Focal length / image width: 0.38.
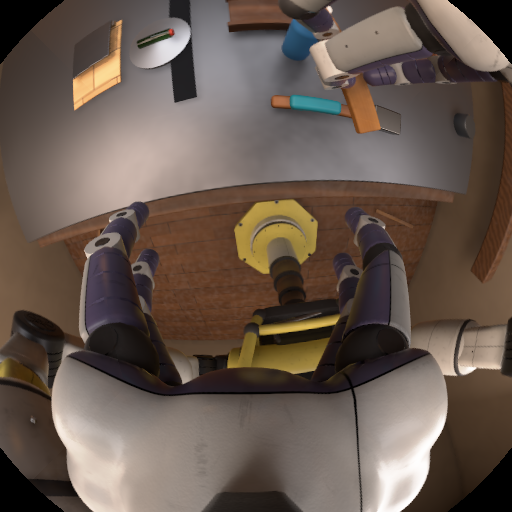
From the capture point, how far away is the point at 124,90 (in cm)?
25.0

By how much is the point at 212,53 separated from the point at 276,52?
0.438ft

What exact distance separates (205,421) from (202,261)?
1468 millimetres

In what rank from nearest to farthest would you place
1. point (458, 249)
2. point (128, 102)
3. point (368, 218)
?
point (368, 218), point (128, 102), point (458, 249)

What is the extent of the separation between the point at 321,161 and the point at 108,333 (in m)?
0.456

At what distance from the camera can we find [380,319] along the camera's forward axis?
58mm

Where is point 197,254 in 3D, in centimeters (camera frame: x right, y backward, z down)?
(-43.9, -140.1, -1.1)

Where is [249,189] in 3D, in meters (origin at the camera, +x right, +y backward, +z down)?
(-0.017, -0.475, -0.171)

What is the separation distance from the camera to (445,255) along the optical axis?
1.151 m

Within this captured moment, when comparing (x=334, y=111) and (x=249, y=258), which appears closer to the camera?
(x=334, y=111)

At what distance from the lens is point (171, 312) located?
1770 millimetres

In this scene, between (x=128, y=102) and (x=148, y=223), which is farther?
(x=148, y=223)

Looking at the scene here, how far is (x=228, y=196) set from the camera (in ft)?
1.583

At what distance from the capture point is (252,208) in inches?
46.29

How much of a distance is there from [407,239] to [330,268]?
82.6cm

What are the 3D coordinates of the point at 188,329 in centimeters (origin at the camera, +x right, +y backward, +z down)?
(-74.5, -193.1, 81.1)

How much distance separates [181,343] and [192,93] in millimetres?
2341

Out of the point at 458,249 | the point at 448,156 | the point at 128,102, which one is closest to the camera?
the point at 128,102

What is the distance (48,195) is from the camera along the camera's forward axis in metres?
0.351

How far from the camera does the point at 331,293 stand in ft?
5.543

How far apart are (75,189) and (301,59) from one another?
0.671 metres

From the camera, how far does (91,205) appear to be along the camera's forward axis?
0.400m

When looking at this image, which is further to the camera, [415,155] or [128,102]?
[415,155]
